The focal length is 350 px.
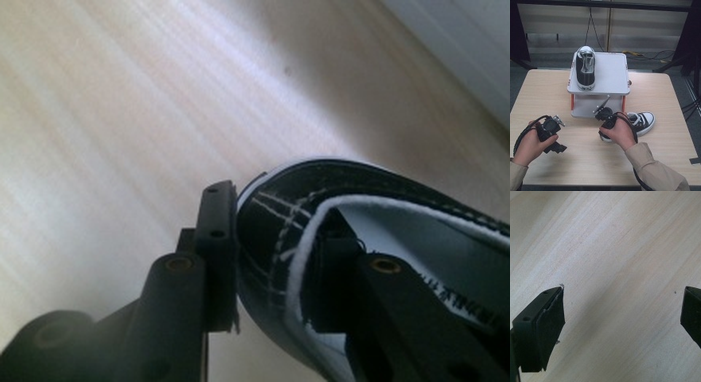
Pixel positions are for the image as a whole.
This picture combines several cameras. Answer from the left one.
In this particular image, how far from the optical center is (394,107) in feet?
0.47

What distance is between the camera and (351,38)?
14.3 cm

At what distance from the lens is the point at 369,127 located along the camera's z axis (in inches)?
5.63

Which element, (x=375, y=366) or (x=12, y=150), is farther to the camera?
(x=12, y=150)

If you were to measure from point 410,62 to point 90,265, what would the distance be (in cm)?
15.8

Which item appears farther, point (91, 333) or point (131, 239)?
point (131, 239)

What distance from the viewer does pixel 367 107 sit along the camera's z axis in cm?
14.3

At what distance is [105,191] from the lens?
0.15 meters

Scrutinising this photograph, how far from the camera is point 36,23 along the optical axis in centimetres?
14.6

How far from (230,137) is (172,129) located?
2.5cm

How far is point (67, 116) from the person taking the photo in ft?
0.48

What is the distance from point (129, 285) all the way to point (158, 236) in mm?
25

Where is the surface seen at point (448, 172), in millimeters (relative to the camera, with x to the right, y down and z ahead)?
(77, -7, 143)

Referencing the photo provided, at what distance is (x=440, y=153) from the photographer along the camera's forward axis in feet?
0.47

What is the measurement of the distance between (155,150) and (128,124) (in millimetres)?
16

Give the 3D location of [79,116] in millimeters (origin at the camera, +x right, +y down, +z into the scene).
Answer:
(-77, -32, 146)

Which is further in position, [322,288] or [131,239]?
[131,239]
